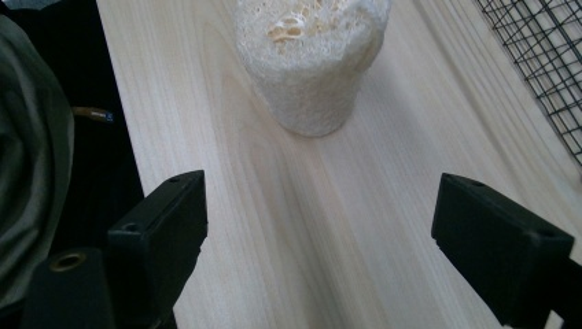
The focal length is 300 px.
<question>How far away does the spot at (449, 199) sit from the point where this was shot?</question>
<answer>90 millimetres.</answer>
<question>How far away does the sponge at (312, 58) sit from the point where this was shot?</question>
<answer>103 millimetres.</answer>
<question>How far away does the spot at (146, 276) sit from the point where this was shot?</question>
<answer>64 millimetres.</answer>
<question>How far away does the spot at (92, 58) sit from the point where this was shot?</question>
<answer>312 millimetres.</answer>
<question>How far away does the spot at (181, 247) sit from the point where this was shot?</question>
<answer>79 millimetres.</answer>
